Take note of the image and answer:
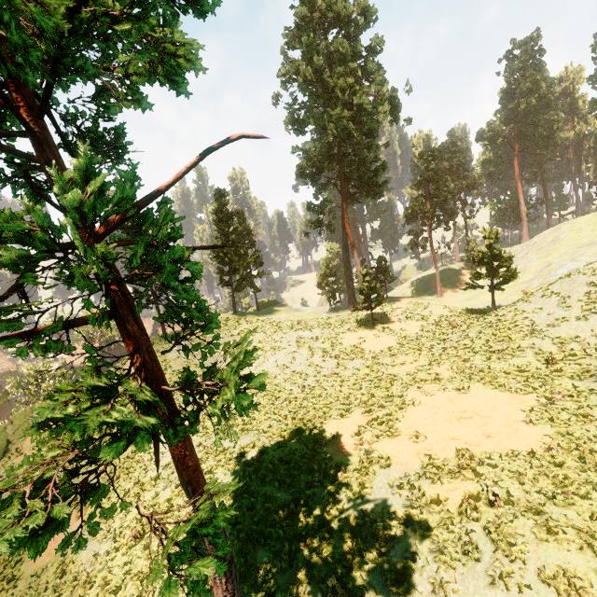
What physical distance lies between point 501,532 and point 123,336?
1076 cm

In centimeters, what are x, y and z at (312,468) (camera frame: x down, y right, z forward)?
(757, 64, 1327)

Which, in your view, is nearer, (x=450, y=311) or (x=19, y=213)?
(x=19, y=213)

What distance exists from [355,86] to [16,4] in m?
35.2

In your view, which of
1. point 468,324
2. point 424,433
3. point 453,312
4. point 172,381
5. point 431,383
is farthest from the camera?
point 453,312

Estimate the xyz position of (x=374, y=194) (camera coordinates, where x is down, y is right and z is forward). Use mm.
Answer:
(-12849, 9392, 36875)

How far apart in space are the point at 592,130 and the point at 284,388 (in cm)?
8708

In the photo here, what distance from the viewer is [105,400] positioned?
296 cm

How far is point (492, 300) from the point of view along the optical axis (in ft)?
98.8

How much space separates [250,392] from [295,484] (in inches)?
527

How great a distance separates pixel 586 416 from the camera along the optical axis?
11766 mm

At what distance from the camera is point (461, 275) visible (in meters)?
55.2

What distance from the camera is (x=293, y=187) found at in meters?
74.4

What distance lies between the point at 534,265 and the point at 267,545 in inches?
1871

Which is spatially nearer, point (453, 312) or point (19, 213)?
point (19, 213)

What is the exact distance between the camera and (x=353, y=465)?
13016 millimetres

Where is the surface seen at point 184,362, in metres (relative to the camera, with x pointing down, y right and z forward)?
(6.80, -12.16, 31.77)

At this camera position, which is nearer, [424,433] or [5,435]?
[424,433]

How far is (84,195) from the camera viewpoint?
2275mm

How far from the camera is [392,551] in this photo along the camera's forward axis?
29.9ft

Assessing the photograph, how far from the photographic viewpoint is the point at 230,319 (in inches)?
1505

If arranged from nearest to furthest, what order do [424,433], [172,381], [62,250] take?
[62,250]
[424,433]
[172,381]

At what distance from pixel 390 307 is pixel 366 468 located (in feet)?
86.8
